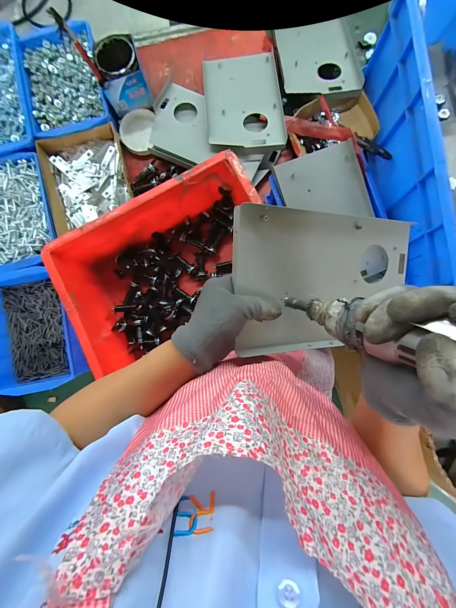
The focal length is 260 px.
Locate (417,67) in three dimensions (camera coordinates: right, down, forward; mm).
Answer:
(299, -373, 403)

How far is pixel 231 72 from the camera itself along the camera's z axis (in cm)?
59.1

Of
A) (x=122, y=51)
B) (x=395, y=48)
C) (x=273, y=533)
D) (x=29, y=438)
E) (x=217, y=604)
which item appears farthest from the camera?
(x=122, y=51)

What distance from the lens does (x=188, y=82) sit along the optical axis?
633 mm

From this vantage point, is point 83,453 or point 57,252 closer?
point 83,453

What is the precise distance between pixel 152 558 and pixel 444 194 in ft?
1.741

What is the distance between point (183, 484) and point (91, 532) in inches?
1.90

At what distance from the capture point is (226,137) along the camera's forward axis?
21.84 inches

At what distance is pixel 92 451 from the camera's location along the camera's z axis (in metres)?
0.189

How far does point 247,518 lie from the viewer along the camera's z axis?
136mm

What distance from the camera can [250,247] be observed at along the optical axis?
0.286 metres

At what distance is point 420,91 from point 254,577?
622mm

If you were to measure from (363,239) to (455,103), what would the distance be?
0.507m

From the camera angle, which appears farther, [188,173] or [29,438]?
[188,173]

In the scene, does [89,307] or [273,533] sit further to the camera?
[89,307]

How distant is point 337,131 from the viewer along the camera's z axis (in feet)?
1.695

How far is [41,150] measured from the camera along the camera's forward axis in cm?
58.3

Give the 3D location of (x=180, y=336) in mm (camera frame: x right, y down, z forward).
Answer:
(-50, 34, 271)

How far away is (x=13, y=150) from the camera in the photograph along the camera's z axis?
57.2 cm

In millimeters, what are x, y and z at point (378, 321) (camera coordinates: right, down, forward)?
(100, 12, 170)

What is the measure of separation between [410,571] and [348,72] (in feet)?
2.621

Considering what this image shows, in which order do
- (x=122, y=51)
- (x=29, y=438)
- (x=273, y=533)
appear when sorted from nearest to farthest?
(x=273, y=533), (x=29, y=438), (x=122, y=51)

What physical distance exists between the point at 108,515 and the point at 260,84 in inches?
29.80
